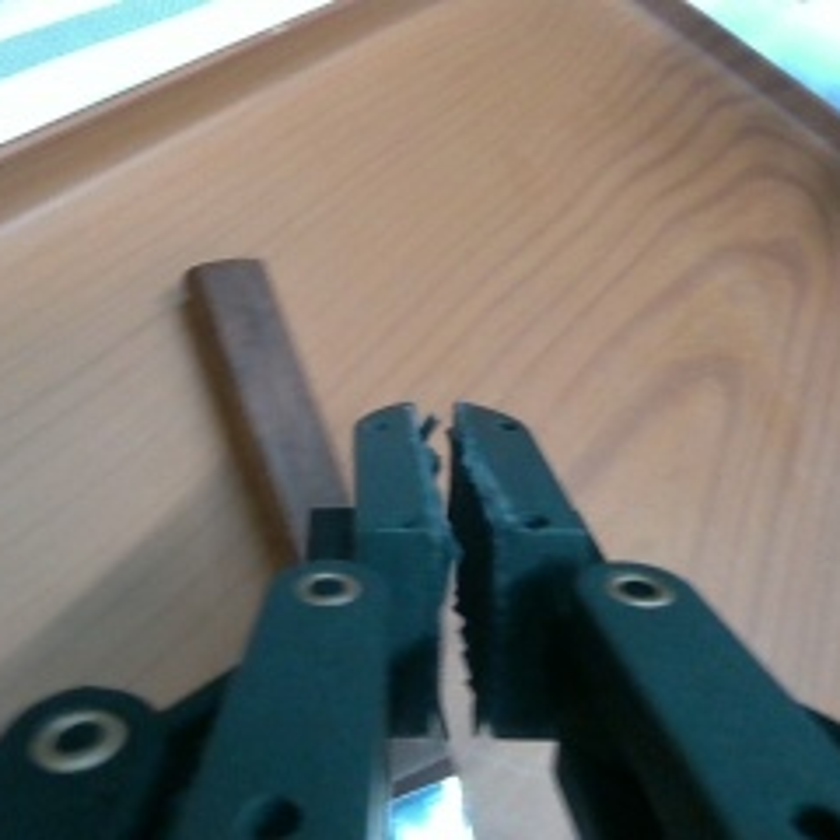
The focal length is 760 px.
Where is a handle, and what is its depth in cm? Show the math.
Location: (250, 369)
Edge pixels: (227, 419), (308, 388)
Size in the image = sqrt((308 - 227)**2 + (419 - 388)**2) = 87 px
Actual size ~ 1.6 cm
Distance = focal length * actual size / size in the image = 760 * 1.6 / 87 = 14.0 cm
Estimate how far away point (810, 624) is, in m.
0.163
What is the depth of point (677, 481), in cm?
17.2
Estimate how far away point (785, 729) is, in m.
0.053
